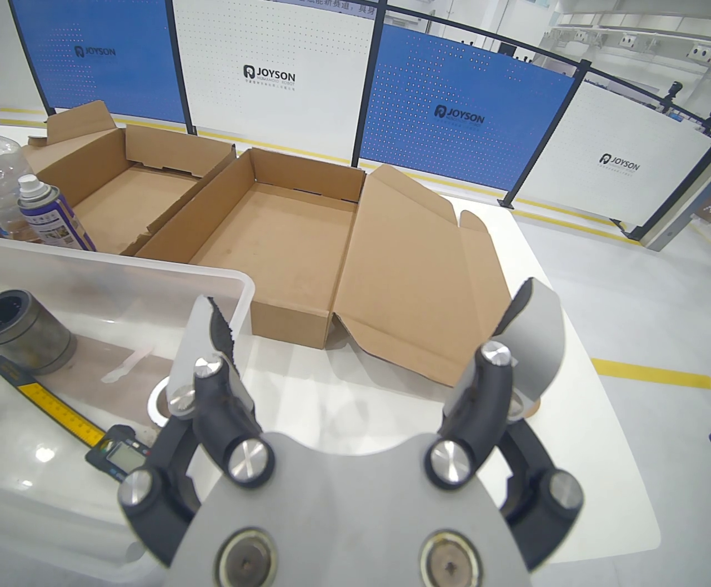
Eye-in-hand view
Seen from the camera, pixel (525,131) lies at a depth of 2.0 m.
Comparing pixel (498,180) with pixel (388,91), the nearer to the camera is pixel (388,91).
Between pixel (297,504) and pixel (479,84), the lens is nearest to pixel (297,504).
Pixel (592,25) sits 2.1 m from the camera.
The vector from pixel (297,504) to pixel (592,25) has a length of 3.8 m.
